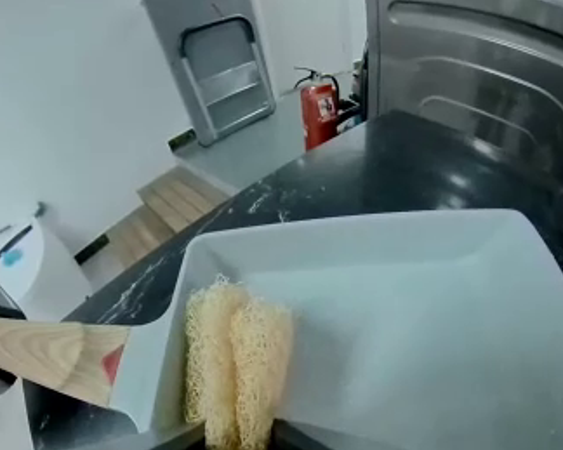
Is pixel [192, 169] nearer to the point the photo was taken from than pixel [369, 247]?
no

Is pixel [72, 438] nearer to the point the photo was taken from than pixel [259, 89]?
yes

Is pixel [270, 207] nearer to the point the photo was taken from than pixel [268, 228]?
no

